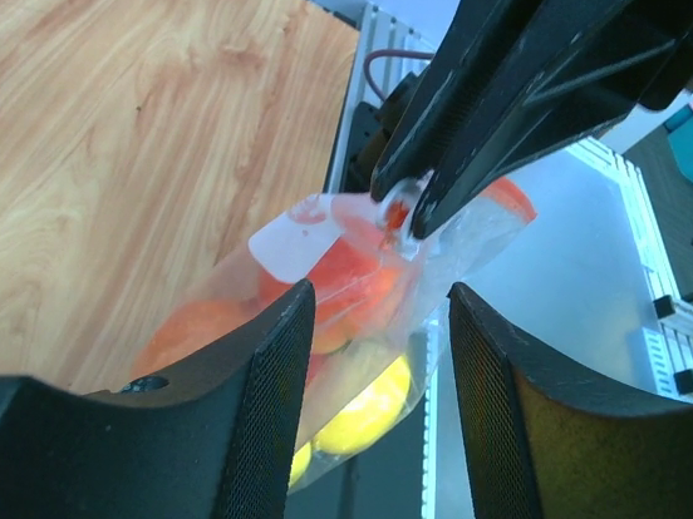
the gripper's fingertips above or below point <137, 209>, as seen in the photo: below
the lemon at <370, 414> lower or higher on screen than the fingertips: lower
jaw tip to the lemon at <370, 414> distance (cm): 18.5
